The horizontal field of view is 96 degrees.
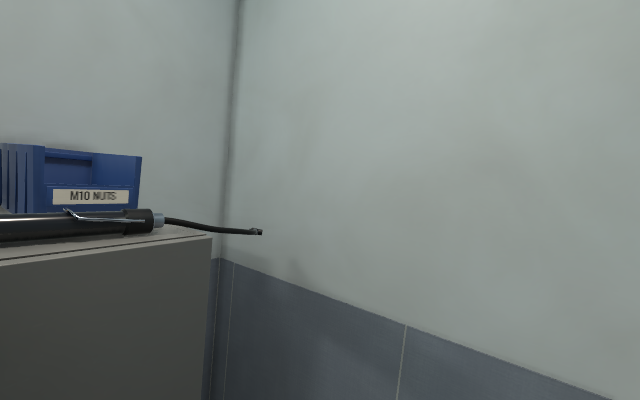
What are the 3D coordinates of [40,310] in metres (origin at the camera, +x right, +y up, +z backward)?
(-0.312, -0.123, -0.321)

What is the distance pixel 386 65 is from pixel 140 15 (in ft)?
2.101

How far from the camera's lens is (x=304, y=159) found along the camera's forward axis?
32.65 inches

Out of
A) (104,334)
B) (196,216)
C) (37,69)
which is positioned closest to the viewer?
(104,334)

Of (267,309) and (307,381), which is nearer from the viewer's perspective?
(307,381)

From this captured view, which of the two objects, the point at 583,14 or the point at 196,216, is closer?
the point at 583,14

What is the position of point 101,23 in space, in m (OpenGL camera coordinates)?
(-0.512, 0.414, -0.674)

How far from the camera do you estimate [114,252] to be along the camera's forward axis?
1.231 ft

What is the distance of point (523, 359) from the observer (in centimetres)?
54.7

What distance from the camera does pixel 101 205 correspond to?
0.497m

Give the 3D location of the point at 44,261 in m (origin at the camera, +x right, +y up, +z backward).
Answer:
(-0.305, -0.068, -0.319)

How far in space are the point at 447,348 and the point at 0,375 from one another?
0.700m

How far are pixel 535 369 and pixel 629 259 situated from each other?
252 mm

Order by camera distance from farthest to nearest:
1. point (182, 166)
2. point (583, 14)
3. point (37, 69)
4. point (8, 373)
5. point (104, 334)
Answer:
1. point (182, 166)
2. point (37, 69)
3. point (583, 14)
4. point (104, 334)
5. point (8, 373)

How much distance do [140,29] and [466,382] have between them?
113.3 cm

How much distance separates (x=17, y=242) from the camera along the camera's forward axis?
0.361 meters

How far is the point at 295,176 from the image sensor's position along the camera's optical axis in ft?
2.782

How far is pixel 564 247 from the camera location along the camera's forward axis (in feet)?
1.683

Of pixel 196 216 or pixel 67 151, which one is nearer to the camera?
pixel 67 151

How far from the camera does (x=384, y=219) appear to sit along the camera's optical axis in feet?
2.289

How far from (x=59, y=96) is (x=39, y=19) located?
0.489 feet

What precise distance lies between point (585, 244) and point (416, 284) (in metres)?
0.310

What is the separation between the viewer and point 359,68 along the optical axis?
28.80 inches
